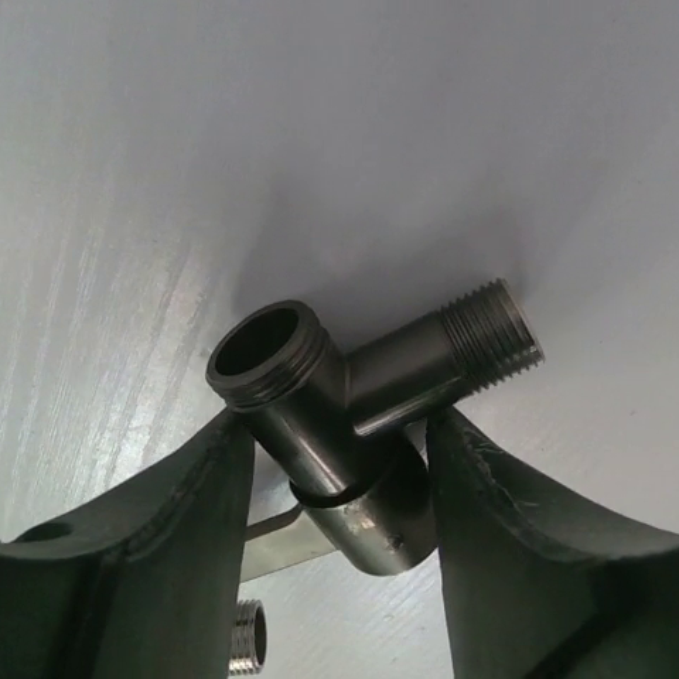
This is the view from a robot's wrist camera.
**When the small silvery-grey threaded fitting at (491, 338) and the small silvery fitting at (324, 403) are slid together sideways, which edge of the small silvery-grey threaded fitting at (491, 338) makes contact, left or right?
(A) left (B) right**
(A)

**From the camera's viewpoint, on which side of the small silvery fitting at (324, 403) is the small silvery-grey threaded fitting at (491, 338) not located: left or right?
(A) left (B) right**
(A)

